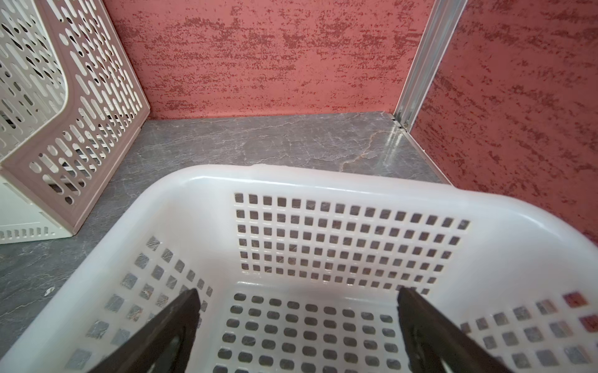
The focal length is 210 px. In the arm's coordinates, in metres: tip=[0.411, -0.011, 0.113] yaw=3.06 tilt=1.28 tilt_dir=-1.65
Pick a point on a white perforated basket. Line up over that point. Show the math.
White perforated basket: pixel (75, 108)
Spot straight below the gripper: (296, 350)
Error right in the picture ≈ -0.253 m
Error up in the picture ≈ 0.190 m
Picture right, in the arm's axes = (cos(yaw), sin(yaw)) = (cos(3.06), sin(3.06)) = (-0.997, 0.082)
Picture up, in the arm's axes = (-sin(yaw), cos(yaw)) = (-0.082, -0.997)
Move = error right * picture right + error up * picture up = -0.253 * (-0.997, 0.082) + 0.190 * (-0.082, -0.997) = (0.237, -0.210) m
Target = tip + move = (0.411, -0.011) + (0.237, -0.210) = (0.648, -0.221) m
Length of the move = sqrt(0.237^2 + (-0.210)^2) = 0.317 m
Lined up to begin with (within 0.02 m)? 0.317 >= 0.02, so no
